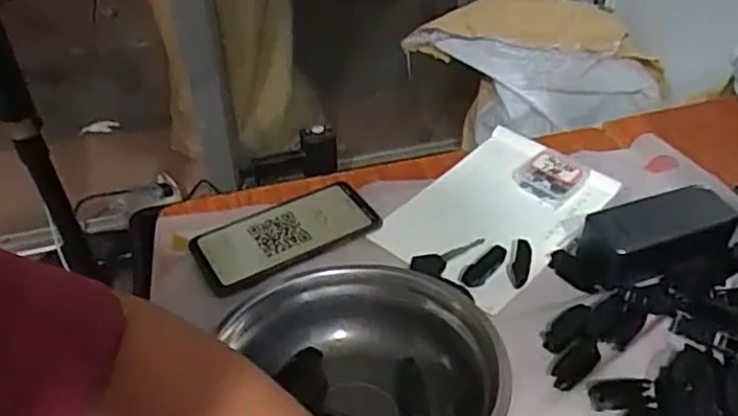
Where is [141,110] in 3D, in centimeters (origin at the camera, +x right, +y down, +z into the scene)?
(-68.3, -29.4, 198.8)

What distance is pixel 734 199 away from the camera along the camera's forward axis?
0.604 meters

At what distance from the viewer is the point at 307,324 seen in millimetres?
516

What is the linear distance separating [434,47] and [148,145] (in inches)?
32.73

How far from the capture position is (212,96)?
4.511 feet

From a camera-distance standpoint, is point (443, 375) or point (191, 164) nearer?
point (443, 375)

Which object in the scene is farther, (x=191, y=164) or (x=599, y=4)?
(x=191, y=164)

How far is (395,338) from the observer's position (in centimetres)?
51.2

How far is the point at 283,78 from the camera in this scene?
162.7 centimetres

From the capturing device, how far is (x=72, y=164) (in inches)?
65.93

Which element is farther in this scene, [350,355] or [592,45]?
[592,45]

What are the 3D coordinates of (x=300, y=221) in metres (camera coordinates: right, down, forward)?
(-0.064, 0.012, 0.622)

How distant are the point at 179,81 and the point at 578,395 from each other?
1.132m

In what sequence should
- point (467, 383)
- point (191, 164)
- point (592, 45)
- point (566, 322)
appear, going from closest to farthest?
point (467, 383) → point (566, 322) → point (592, 45) → point (191, 164)

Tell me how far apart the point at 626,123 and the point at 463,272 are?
0.299 m

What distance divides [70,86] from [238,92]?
698 millimetres

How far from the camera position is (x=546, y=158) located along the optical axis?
26.17 inches

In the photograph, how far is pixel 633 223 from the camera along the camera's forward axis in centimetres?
57.7

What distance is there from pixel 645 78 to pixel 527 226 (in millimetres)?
799

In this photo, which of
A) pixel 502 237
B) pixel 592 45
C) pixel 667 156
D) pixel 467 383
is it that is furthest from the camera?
pixel 592 45

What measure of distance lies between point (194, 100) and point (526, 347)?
106.0 cm

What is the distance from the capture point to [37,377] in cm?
30.1

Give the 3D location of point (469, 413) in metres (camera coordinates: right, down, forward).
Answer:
(0.073, 0.149, 0.479)
